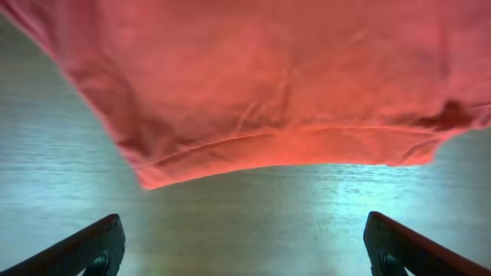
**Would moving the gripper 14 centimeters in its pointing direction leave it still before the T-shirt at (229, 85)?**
no

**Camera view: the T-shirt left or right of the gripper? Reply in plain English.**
Relative to the end effector, the T-shirt falls on the left.

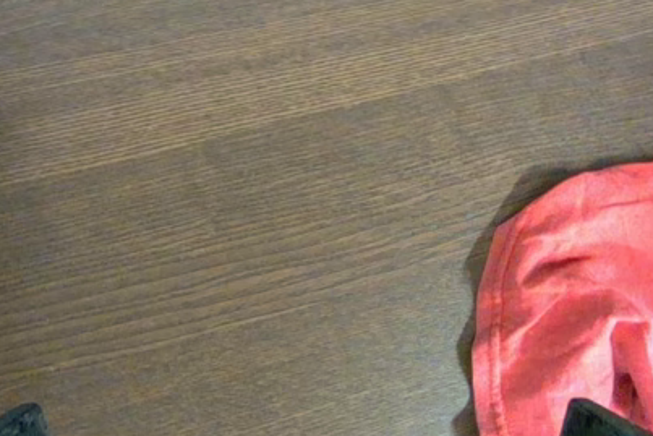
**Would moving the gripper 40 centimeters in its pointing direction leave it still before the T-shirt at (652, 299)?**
no

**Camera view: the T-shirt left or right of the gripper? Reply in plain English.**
Relative to the end effector, the T-shirt falls on the right.

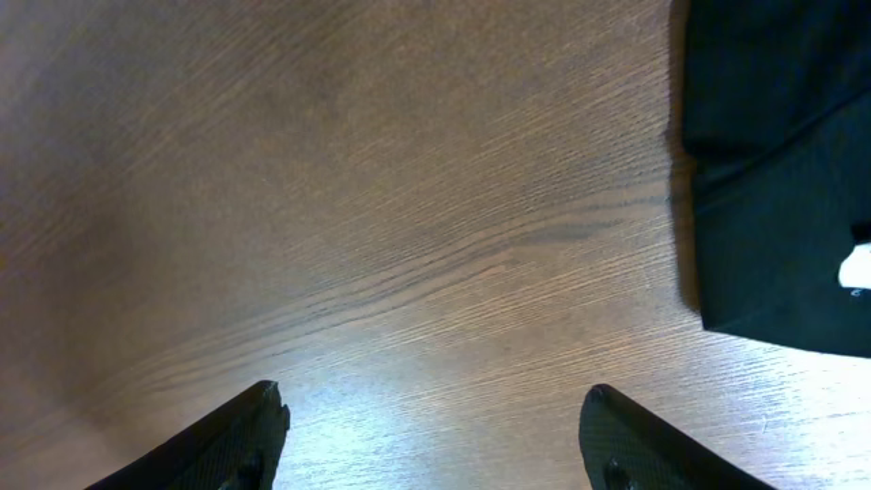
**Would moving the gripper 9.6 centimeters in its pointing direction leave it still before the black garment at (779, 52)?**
yes

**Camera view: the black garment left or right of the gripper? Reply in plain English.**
Relative to the end effector, the black garment falls on the right.

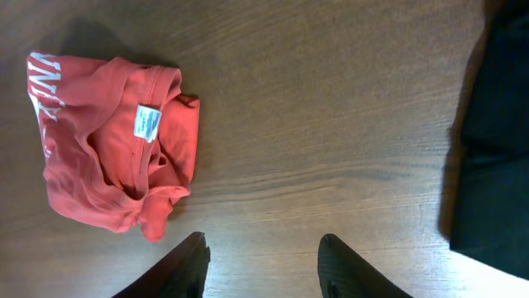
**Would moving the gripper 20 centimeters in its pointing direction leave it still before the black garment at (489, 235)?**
no

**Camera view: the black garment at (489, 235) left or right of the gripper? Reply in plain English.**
Relative to the end effector, the black garment at (489, 235) falls on the right.

